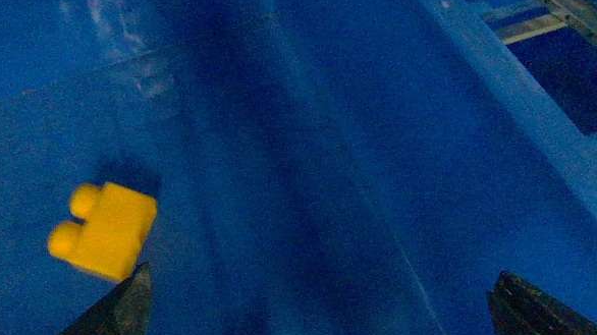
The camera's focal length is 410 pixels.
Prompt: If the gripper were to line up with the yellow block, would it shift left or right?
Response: Left.

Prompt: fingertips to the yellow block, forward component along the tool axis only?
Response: Around 13.9 cm.

